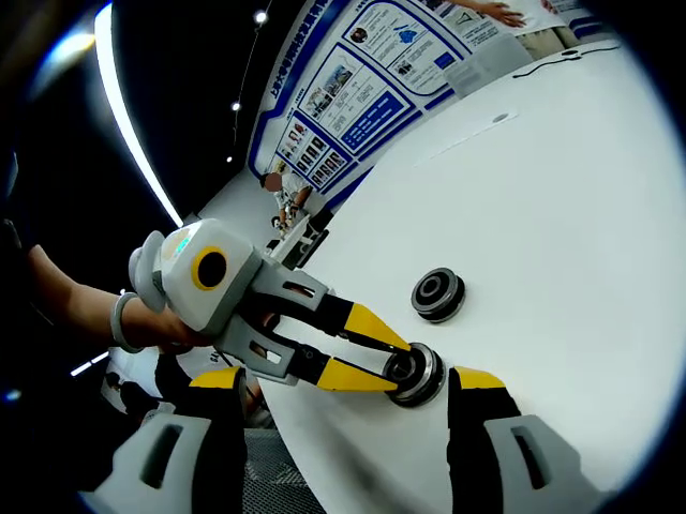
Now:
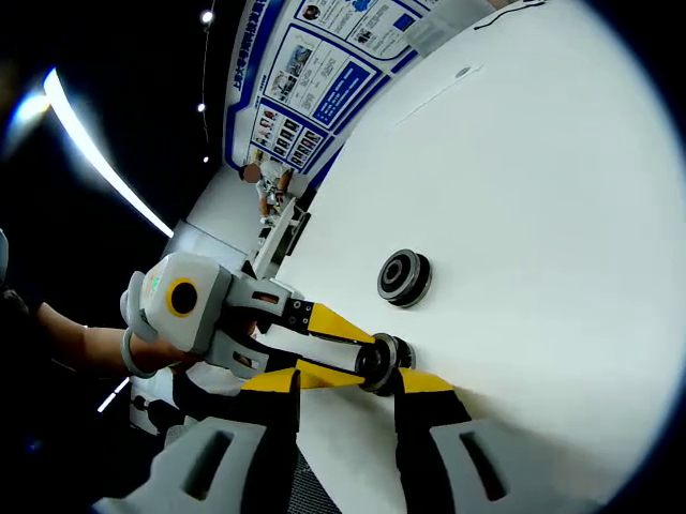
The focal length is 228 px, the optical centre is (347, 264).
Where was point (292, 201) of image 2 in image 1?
[306, 218]
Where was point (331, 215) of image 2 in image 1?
[353, 235]
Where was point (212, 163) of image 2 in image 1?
[234, 164]
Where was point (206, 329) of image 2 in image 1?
[224, 310]
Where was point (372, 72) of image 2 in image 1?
[406, 105]
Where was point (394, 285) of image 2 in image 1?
[431, 299]
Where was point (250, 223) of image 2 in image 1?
[258, 232]
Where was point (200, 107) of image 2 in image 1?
[235, 106]
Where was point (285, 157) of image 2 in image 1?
[306, 174]
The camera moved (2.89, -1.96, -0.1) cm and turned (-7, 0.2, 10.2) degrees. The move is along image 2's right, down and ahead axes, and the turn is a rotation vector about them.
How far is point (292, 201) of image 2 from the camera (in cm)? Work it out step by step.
In image 1: (306, 218)
Lens distortion: small
With the camera's turn undone = (306, 218) rotated by (7, -0.2, -10.2) degrees = (294, 197)
Shift in y = 197 - 201 = -4 px, too small to triangulate
Depth ≈ 222.4 cm
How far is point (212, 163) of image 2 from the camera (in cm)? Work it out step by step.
In image 1: (234, 164)
Lens distortion: too large to triangulate
Depth ≈ 387.1 cm
